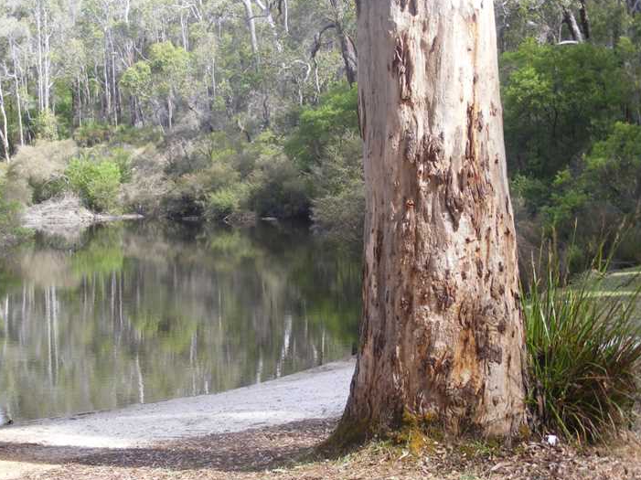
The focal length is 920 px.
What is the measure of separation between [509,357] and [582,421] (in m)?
0.52

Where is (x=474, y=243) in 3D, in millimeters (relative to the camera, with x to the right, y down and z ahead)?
(787, 19, 4702)

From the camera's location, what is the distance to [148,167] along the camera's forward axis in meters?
55.5

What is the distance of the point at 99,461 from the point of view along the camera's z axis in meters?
6.67

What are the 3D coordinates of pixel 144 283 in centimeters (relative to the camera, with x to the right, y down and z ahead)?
(-513, 128, 2671)

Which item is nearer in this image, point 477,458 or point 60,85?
point 477,458

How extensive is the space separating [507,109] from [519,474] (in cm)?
2221

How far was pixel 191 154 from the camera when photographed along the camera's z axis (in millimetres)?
53601

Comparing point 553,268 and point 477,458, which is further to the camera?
point 553,268

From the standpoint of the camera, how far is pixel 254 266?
97.7 feet

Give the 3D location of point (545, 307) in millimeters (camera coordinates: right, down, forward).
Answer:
(1260, 379, 5135)

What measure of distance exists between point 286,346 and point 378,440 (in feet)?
41.4

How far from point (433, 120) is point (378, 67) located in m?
0.43

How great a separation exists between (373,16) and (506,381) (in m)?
2.03

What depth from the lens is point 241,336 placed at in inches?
729

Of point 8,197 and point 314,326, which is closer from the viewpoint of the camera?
point 314,326

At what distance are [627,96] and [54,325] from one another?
603 inches

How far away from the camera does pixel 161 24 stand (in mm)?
71240

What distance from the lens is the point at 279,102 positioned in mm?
56091

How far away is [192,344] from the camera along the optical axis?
57.9 ft

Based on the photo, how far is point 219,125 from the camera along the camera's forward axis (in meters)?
57.2

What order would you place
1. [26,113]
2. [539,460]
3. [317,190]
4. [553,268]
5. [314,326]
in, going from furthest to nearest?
[26,113] → [317,190] → [314,326] → [553,268] → [539,460]

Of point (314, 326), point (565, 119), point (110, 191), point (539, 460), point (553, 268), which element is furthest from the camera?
point (110, 191)
